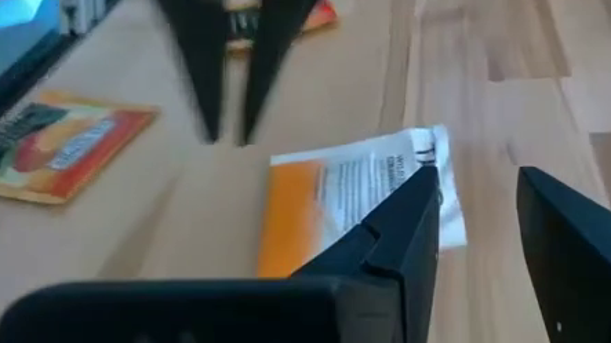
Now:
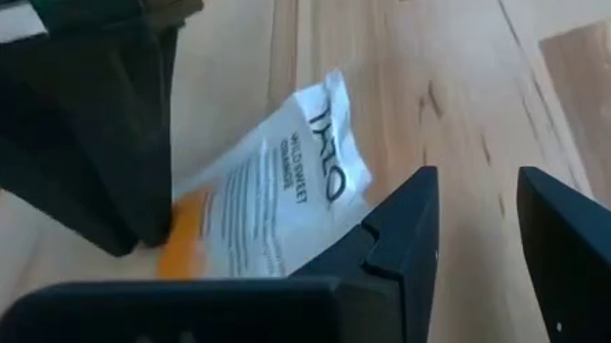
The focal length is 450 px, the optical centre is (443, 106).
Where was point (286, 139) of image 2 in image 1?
[392, 157]
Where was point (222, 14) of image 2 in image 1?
[343, 53]
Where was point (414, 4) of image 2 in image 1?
[500, 86]
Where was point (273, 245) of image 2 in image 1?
hidden
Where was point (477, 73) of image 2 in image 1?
[543, 144]
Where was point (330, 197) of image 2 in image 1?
hidden
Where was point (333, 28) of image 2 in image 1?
[435, 86]
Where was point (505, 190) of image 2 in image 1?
hidden
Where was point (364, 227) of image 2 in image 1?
on the gripper
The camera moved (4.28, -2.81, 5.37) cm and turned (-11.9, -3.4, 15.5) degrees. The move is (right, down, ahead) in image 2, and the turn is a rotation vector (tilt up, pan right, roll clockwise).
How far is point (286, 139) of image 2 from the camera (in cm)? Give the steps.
Same point in image 1: (392, 157)
Lens distortion: small
With the camera's turn undone = (392, 157) rotated by (11.9, 3.4, -15.5) degrees = (422, 72)
Shift in x = 422 - 286 = 136 px
Pixels from centre = 422 - 443 = -21 px
Depth = (focal length * move right - pixels from centre * move ahead) / shift = (450 * 4.28 - (-21) * 5.37) / 136 = (1926 - (-112.77)) / 136 = 2038.77 / 136 = 15.0 cm
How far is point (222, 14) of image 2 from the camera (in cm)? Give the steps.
Same point in image 1: (343, 53)
Lens distortion: small
With the camera's turn undone = (343, 53) rotated by (11.9, 3.4, -15.5) degrees = (343, -17)
Shift in x = 343 - 222 = 121 px
Pixels from centre = 343 - 443 = -100 px
Depth = (focal length * move right - pixels from centre * move ahead) / shift = (450 * 4.28 - (-100) * 5.37) / 121 = (1926 - (-537)) / 121 = 2463 / 121 = 20.4 cm
